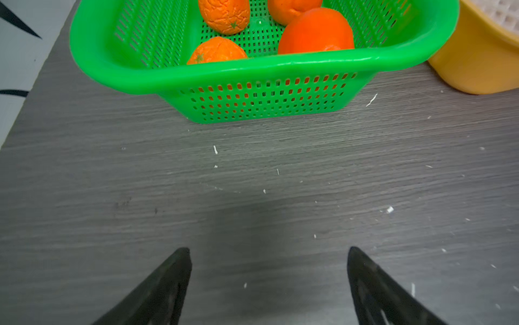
Question: In the left-right direction, how far is the yellow tray seen at <476, 61> from the fingers?
Options: 20.5 centimeters to the left | 20.5 centimeters to the right
Answer: 20.5 centimeters to the right

Question: How far are the gripper fingertips from the bare orange seen at <285, 10>?
Options: 74.3 centimeters | 36.0 centimeters | 25.1 centimeters | 51.7 centimeters
Answer: 25.1 centimeters

Question: How distant is the green basket seen at <136, 39> from the gripper fingertips?
Options: 9.7 centimeters | 40.3 centimeters | 82.4 centimeters | 19.7 centimeters
Answer: 19.7 centimeters

Question: How far does the arm still need to advance before the fingertips are even with the yellow tray seen at <476, 61>?
Options: 13.1 centimeters | 6.0 centimeters
Answer: 13.1 centimeters

